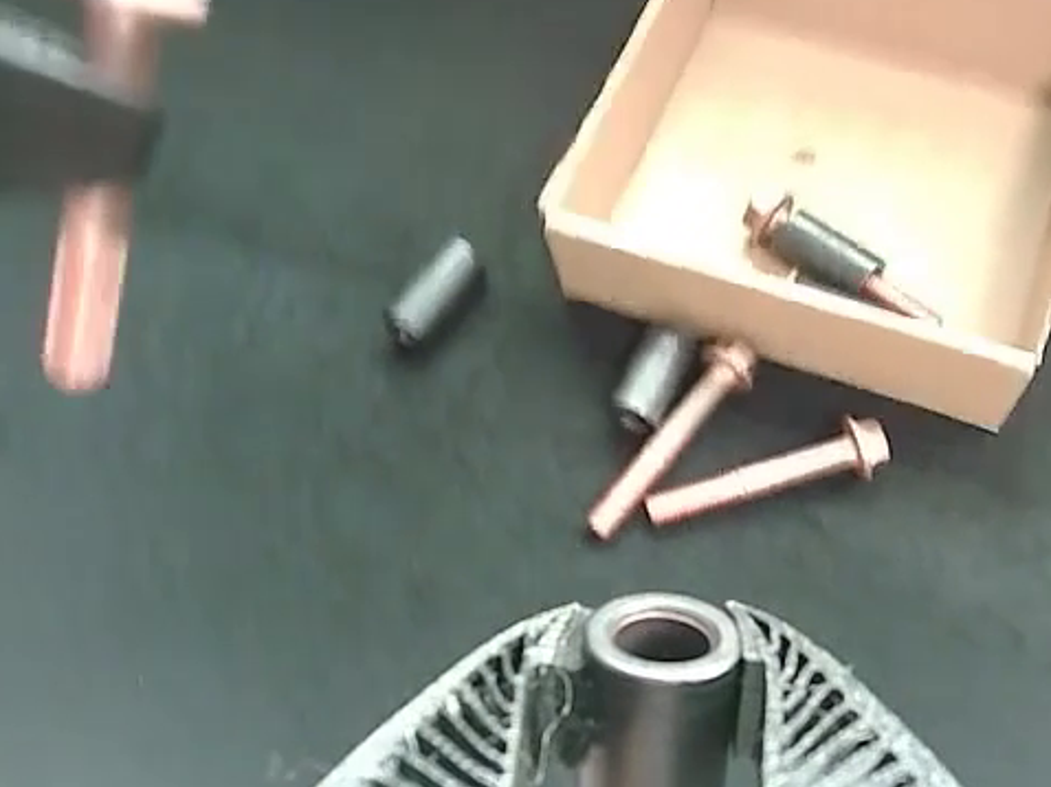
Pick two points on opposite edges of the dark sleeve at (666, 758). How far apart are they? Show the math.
Real span ≈ 2.0 cm
Opposite edges: (566, 741), (726, 769)
Span in pixels = √((726 - 566)² + (769 - 741)²) = 162 px
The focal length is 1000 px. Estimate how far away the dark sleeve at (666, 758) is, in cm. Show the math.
Depth = focal length × real span / span in pixels = 1000 × 2.0 / 162 = 12.3 cm
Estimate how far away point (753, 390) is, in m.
0.348
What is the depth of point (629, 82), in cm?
36.8
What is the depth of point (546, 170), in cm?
39.8
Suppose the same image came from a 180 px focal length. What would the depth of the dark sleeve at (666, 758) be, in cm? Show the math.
Depth = focal length × real span / span in pixels = 180 × 2.0 / 162 = 2.2 cm
